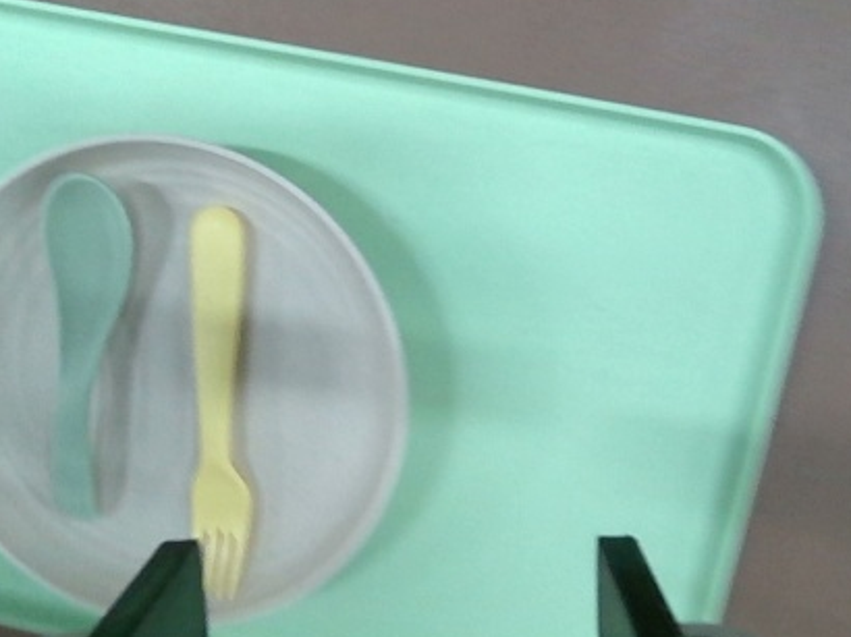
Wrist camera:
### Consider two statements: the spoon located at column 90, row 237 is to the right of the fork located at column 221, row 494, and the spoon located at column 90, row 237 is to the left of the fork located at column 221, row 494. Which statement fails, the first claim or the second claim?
the first claim

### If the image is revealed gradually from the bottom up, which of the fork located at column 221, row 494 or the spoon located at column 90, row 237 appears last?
the spoon

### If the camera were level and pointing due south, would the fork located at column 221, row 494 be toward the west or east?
east

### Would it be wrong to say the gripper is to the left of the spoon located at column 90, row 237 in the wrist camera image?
yes

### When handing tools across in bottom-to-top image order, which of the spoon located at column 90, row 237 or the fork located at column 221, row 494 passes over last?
the spoon

